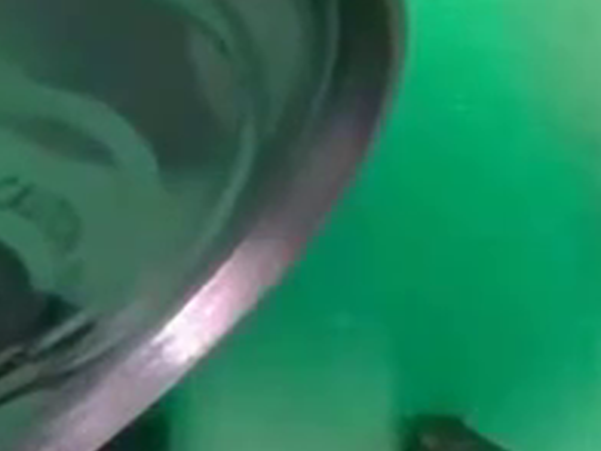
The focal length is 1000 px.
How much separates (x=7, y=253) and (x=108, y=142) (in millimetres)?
12

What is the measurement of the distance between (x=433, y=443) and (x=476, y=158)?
0.027 m

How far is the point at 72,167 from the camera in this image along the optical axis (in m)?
0.077

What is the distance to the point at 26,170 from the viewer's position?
0.246 feet

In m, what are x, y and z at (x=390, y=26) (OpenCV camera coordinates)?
(0.007, -0.016, 0.084)

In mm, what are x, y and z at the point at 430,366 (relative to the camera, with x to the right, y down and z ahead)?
(12, 14, 100)

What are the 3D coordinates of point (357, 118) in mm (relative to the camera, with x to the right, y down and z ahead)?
(5, -9, 88)

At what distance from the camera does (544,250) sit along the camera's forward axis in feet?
0.316

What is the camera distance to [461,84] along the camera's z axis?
0.092 m

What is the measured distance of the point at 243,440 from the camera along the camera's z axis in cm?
10.0

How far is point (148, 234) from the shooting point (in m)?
0.085

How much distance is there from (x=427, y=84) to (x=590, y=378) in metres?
0.033

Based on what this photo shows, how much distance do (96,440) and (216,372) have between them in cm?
1.4

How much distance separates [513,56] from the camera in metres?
0.091

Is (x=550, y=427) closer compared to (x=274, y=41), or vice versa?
(x=274, y=41)

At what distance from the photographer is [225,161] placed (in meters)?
0.085

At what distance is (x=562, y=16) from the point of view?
9.0 centimetres
